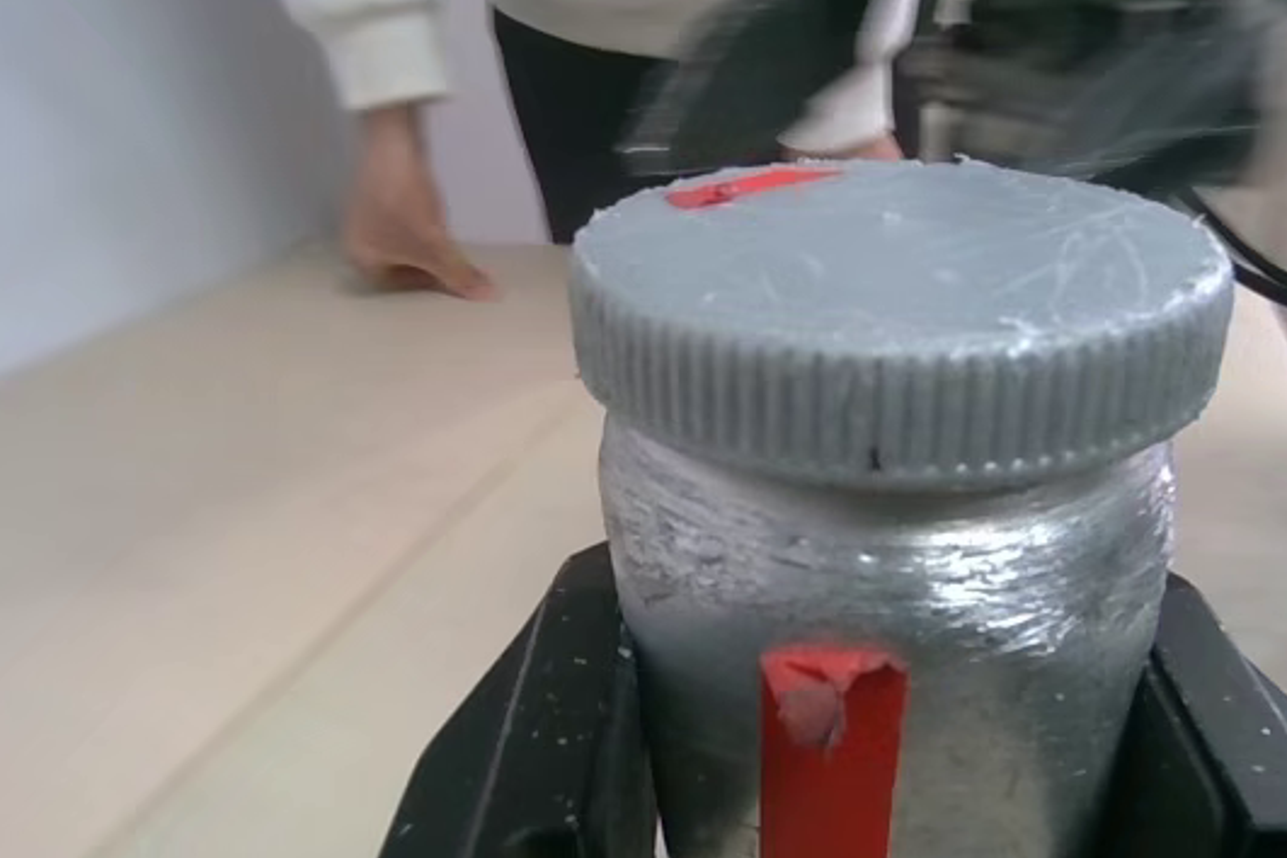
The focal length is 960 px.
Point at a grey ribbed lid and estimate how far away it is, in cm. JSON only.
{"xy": [914, 325], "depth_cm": 5.6}
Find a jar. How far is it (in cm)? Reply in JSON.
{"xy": [897, 389], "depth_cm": 5.4}
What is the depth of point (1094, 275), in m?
0.062
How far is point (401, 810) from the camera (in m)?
0.063
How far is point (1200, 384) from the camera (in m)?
0.062
